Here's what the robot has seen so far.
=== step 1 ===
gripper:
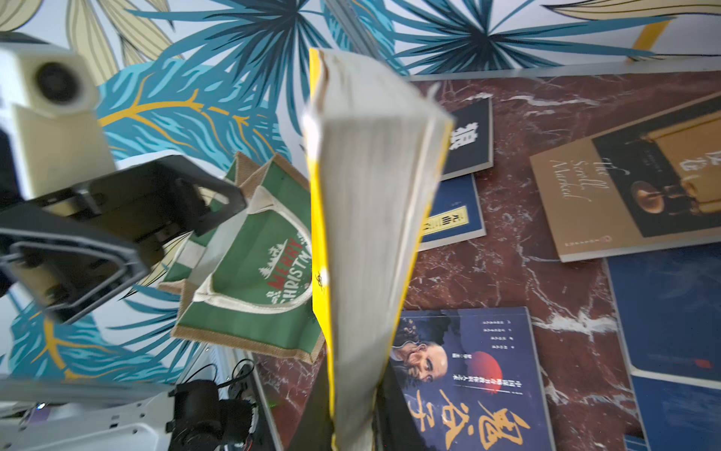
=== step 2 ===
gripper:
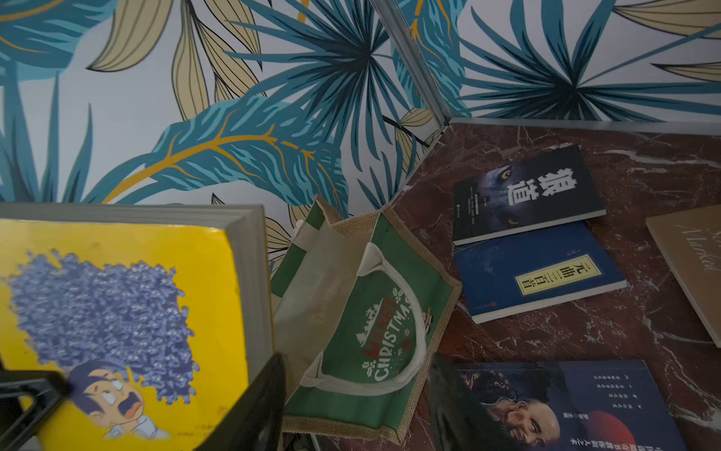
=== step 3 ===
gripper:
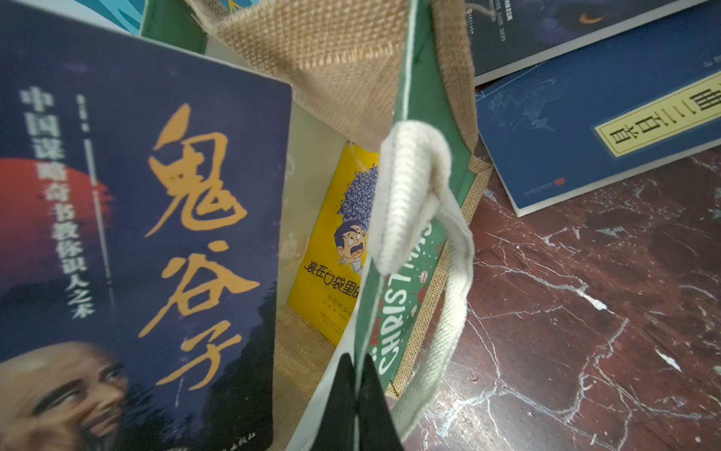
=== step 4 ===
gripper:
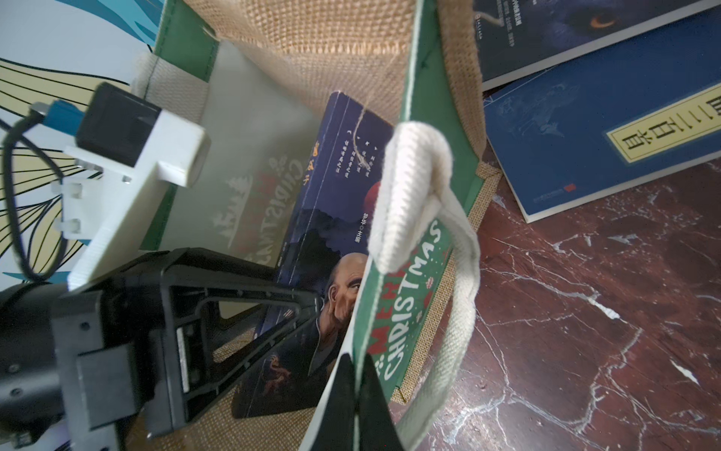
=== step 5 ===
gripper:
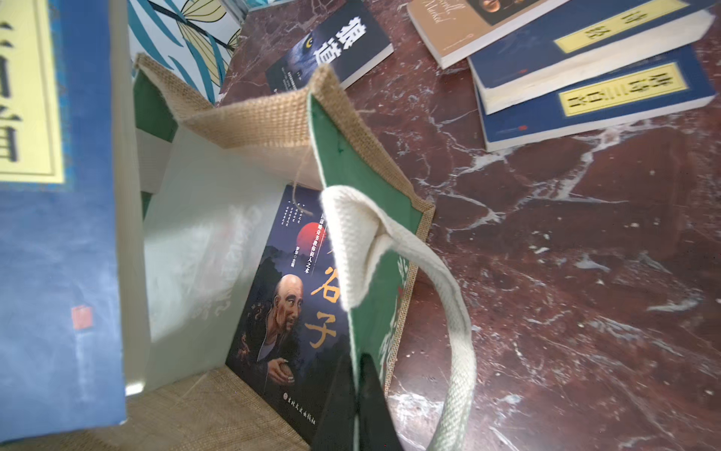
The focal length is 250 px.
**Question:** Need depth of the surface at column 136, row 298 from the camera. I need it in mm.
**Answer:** The camera is 96 mm from the surface at column 136, row 298.

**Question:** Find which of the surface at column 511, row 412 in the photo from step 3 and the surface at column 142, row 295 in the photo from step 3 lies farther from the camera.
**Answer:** I think the surface at column 511, row 412 in the photo from step 3.

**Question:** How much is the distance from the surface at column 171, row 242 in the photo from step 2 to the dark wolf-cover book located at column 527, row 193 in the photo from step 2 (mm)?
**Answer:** It comes to 499 mm.

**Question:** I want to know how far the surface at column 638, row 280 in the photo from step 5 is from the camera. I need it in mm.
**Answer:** The camera is 228 mm from the surface at column 638, row 280 in the photo from step 5.

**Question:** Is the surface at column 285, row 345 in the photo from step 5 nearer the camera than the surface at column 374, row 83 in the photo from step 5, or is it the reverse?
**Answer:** The nearer one is the surface at column 285, row 345 in the photo from step 5.

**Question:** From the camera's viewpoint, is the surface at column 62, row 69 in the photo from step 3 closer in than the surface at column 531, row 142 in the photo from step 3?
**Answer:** Yep.

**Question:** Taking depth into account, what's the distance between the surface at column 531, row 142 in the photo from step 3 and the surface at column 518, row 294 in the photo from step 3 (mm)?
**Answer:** 133 mm or so.

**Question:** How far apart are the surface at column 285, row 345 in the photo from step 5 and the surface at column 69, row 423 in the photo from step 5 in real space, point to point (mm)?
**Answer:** approx 189 mm

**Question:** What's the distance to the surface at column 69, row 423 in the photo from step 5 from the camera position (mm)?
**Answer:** Approximately 84 mm.

